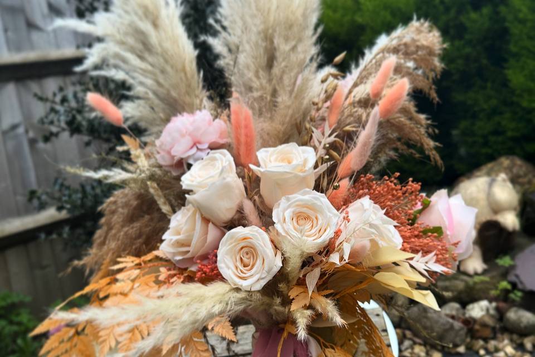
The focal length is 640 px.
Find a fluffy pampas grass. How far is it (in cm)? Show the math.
Position in the image: (371, 90)
Edges: (378, 169), (413, 20)
Apparent size = sqrt((413 - 378)^2 + (169 - 20)^2) = 153 px
True size: about 17.4 cm
Depth = focal length * true size / apparent size = 640 * 17.4 / 153 = 72.8 cm
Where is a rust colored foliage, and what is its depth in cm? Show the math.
Position in the image: (403, 213)
Edges: (364, 175), (451, 266)
Apparent size = sqrt((451 - 364)^2 + (266 - 175)^2) = 126 px
True size: about 13.0 cm
Depth = focal length * true size / apparent size = 640 * 13.0 / 126 = 66.0 cm
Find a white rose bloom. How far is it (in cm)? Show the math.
Position in the image: (214, 187)
Edges: (208, 154), (223, 225)
Apparent size = sqrt((223 - 208)^2 + (225 - 154)^2) = 73 px
True size: about 7.4 cm
Depth = focal length * true size / apparent size = 640 * 7.4 / 73 = 64.9 cm
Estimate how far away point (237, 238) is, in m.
0.629
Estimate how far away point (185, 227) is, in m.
0.664
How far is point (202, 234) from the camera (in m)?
0.658
